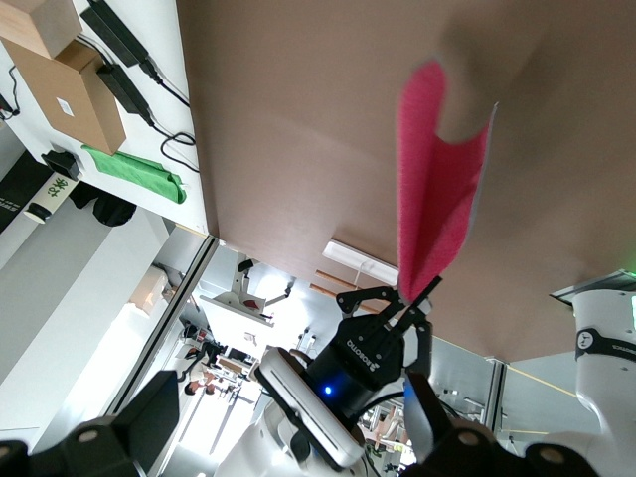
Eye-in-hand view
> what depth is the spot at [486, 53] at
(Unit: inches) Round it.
About 19 in from the camera.
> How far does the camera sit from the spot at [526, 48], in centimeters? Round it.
Maybe 47 cm.
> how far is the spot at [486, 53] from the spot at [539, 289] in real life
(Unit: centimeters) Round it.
My estimate is 64 cm.
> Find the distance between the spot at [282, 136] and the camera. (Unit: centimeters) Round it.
I'd say 78 cm.
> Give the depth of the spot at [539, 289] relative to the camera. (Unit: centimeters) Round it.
Its depth is about 92 cm.
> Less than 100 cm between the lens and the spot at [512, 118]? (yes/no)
Yes.
